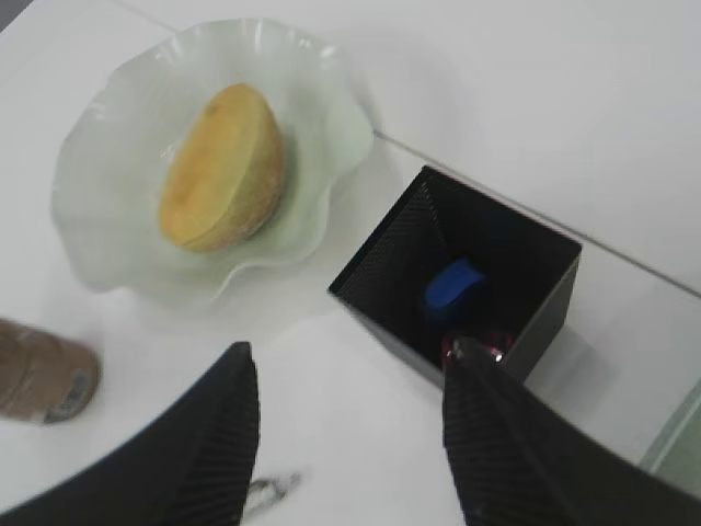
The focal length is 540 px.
Q1. Measure the gap from the fingertips to the brown coffee at <43, 377>.
A1. 26.7 cm

Q2. What's the approach-axis offset to the pale green plate at <119, 237> from the fingertips?
A2. 24.2 cm

Q3. Is the pale green plate at <119, 237> found on the right side of the jaws from the camera's view? Answer yes or no.
A3. no

Q4. So if I just push forward from here, do I pass within 3.2 cm of the golden-brown bread at <225, 169>? Answer yes or no.
A4. no

Q5. what's the forward distance to the golden-brown bread at <225, 169> from the fingertips along the tool axis
A5. 21.7 cm

